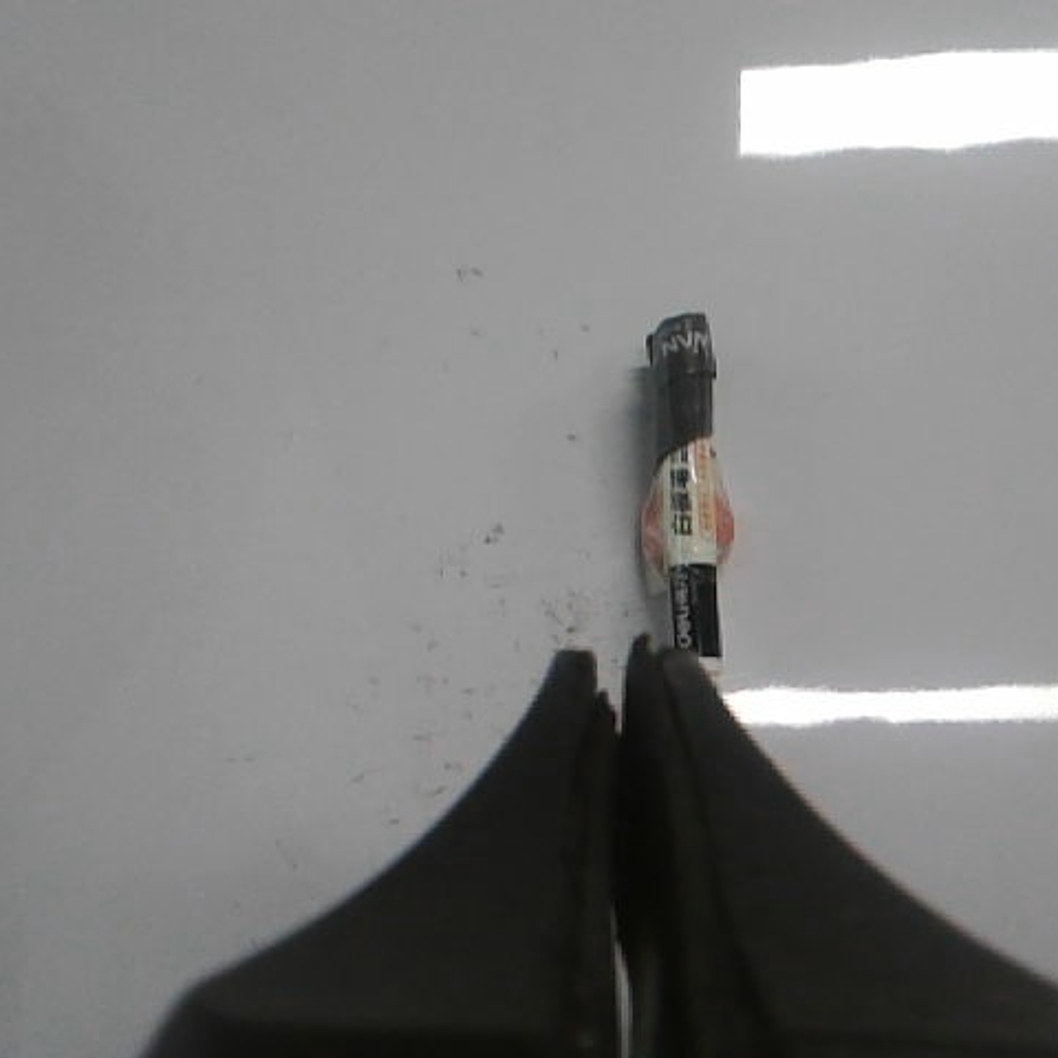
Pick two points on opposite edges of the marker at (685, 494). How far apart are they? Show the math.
True size ≈ 2.3 cm
Endpoints: (649, 494), (724, 494)
Apparent size = 724 - 649 = 75 px
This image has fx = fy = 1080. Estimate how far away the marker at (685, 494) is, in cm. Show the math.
Distance from the camera = focal length * true size / apparent size = 1080 * 2.3 / 75 = 33.1 cm
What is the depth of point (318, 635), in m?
0.344
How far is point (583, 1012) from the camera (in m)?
0.060
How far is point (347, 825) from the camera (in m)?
0.330
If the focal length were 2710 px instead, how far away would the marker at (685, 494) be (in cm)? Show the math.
Distance from the camera = focal length * true size / apparent size = 2710 * 2.3 / 75 = 83.1 cm
